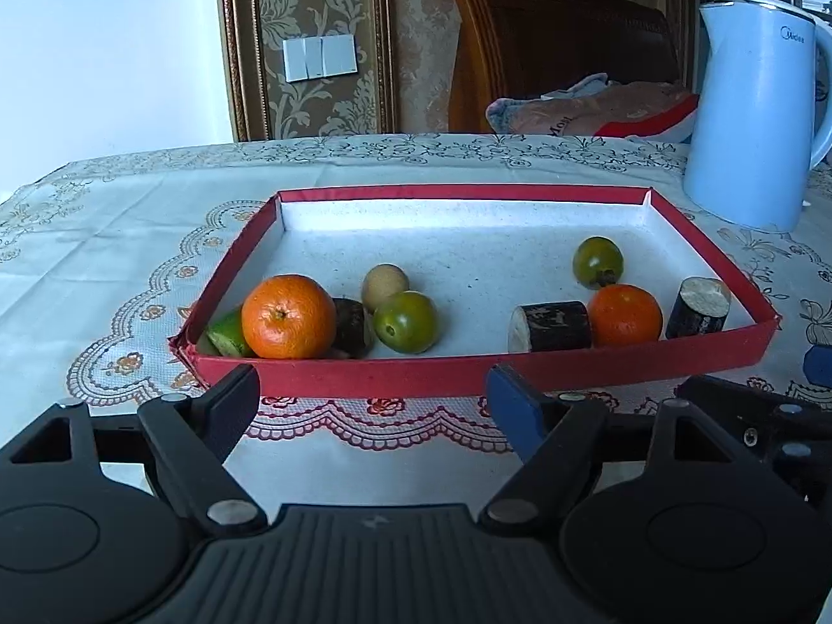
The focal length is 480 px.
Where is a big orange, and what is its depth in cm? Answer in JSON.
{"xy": [288, 317], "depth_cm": 20.3}
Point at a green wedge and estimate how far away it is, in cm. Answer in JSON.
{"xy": [227, 334], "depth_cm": 22.0}
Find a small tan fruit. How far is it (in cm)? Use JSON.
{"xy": [384, 283], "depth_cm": 26.8}
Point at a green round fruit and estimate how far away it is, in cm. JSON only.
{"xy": [406, 321], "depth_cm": 23.5}
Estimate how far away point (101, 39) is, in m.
0.718
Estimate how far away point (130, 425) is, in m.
0.086
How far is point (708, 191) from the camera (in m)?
0.398
